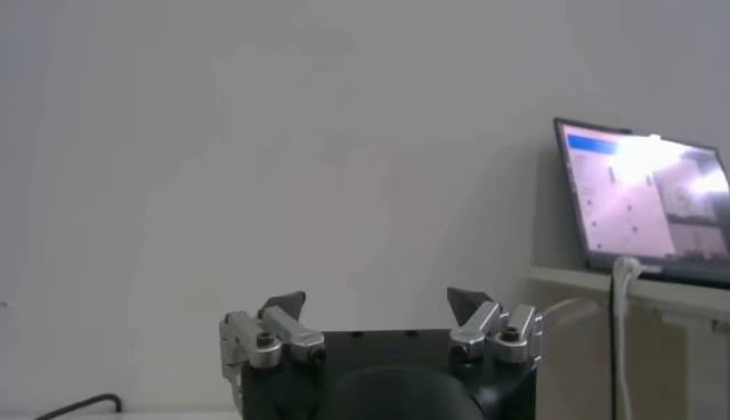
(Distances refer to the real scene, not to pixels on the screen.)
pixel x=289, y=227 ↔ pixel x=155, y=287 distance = 7.6 inches
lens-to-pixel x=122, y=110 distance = 19.0 inches
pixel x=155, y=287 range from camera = 19.9 inches
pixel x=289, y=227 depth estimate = 21.8 inches
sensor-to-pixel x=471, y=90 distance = 25.1 inches
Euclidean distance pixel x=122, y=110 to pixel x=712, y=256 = 35.8 inches
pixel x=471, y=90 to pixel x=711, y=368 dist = 19.3 inches
